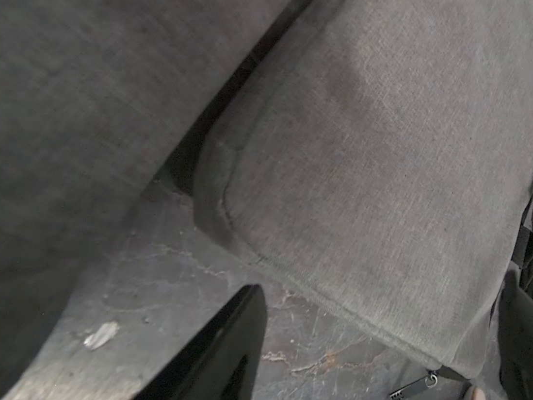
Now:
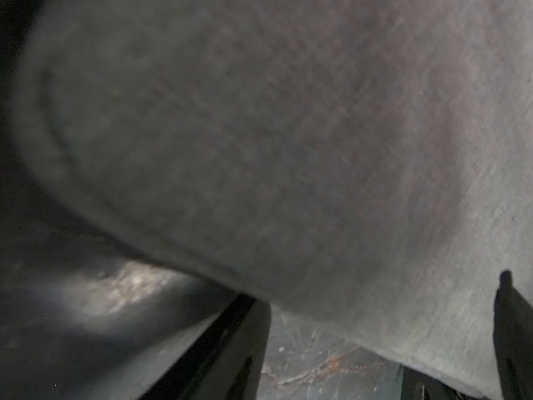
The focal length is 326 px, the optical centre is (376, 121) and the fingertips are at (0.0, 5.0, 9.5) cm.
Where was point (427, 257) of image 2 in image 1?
[383, 257]
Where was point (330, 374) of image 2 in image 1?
[329, 368]
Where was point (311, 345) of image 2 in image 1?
[312, 340]
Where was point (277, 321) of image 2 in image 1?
[285, 318]
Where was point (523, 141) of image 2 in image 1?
[439, 177]
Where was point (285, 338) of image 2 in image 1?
[294, 331]
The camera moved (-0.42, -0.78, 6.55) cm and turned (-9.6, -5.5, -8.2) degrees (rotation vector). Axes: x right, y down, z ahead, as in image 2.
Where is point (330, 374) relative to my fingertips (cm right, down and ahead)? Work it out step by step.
Same point in image 1: (329, 368)
Lens distortion: small
Without the rotation = (329, 368) rotated by (9.6, 5.5, 8.2) degrees = (336, 283)
Shift in y = 283 - 374 = -91 px
Pixels from centre = 283 - 121 = 162 px
Depth = (focal length · move down - pixels from centre · move ahead) / shift = (326 · (-0.78) - 162 · 6.55) / (-91) = (-254.28 - 1061.1) / (-91) = -1315.38 / (-91) = 14.5 cm
Right of the camera ≈ -2.0 cm
Down from the camera ≈ 10.5 cm
Offset = (right, down, depth) - fingertips = (-2.0, 10.5, 14.5) - (0.0, 5.0, 9.5) = (-2.0, 5.5, 5.0) cm
Between the fingers? no
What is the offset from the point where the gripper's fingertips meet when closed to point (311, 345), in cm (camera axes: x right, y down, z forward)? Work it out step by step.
Same point in image 1: (312, 340)
Lens distortion: small
Without the rotation = (312, 340) rotated by (9.6, 5.5, 8.2) degrees = (324, 258)
Shift in y = 258 - 345 = -87 px
Pixels from centre = 258 - 121 = 137 px
Depth = (focal length · move down - pixels from centre · move ahead) / shift = (326 · (-0.78) - 137 · 6.55) / (-87) = (-254.28 - 897.35) / (-87) = -1151.63 / (-87) = 13.2 cm
Right of the camera ≈ -2.7 cm
Down from the camera ≈ 8.5 cm
Offset = (right, down, depth) - fingertips = (-2.7, 8.5, 13.2) - (0.0, 5.0, 9.5) = (-2.7, 3.5, 3.7) cm
Between the fingers? no
